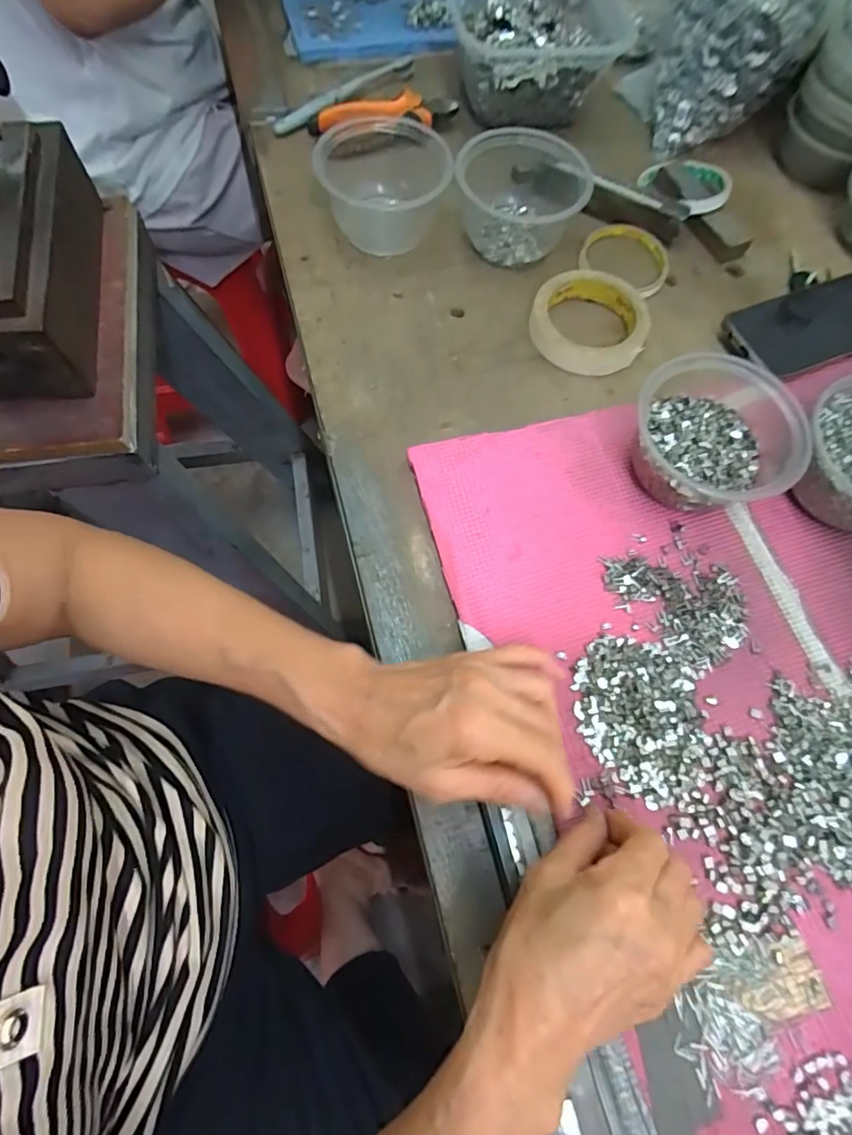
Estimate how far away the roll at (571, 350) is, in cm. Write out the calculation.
Edges: (528, 323), (650, 323)
Actual size: about 10.6 cm
Apparent size = 650 - 528 = 122 px
Focal length: about 540 px
Distance from the camera = focal length * actual size / apparent size = 540 * 10.6 / 122 = 46.9 cm
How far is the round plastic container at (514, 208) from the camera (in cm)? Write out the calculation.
Edges: (518, 127), (518, 268)
Actual size: about 12.9 cm
Apparent size = 268 - 127 = 141 px
Distance from the camera = focal length * actual size / apparent size = 540 * 12.9 / 141 = 49.4 cm
